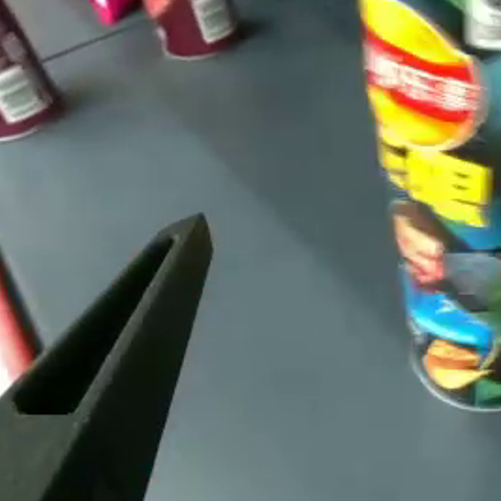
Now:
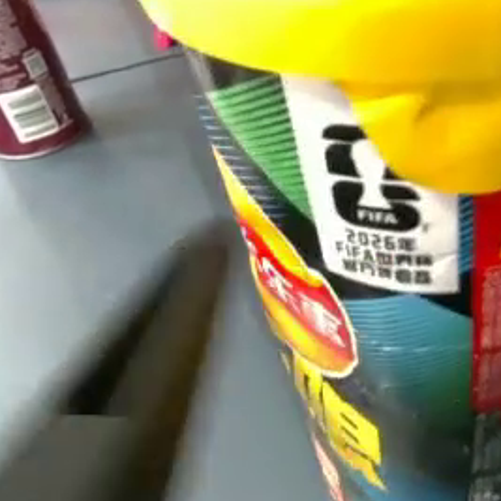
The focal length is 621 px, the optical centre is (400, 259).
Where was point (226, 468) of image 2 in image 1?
[296, 336]
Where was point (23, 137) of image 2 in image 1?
[11, 118]
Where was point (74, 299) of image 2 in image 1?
[114, 242]
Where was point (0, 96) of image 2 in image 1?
out of view
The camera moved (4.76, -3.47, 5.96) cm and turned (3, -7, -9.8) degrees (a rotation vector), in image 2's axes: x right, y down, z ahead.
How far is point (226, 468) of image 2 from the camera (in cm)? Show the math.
Match in image 1: (296, 336)
Lens distortion: small
Corrected for the turn = (296, 336) rotated by (-3, 7, 9.8) degrees = (358, 355)
Parallax in x = 358 - 226 = 132 px
Pixels from centre = 358 - 400 = -42 px
Depth = (focal length × move right - pixels from centre × move ahead) / parallax = (621 × 4.76 - (-42) × 5.96) / 132 = (2955.96 - (-250.32)) / 132 = 3206.28 / 132 = 24.3 cm
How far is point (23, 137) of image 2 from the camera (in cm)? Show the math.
Match in image 1: (11, 118)
Lens distortion: small
Corrected for the turn = (11, 118) rotated by (-3, 7, 9.8) degrees = (137, 106)
Parallax in x = 137 - 23 = 114 px
Pixels from centre = 137 - 400 = -263 px
Depth = (focal length × move right - pixels from centre × move ahead) / parallax = (621 × 4.76 - (-263) × 5.96) / 114 = (2955.96 - (-1567.48)) / 114 = 4523.44 / 114 = 39.7 cm
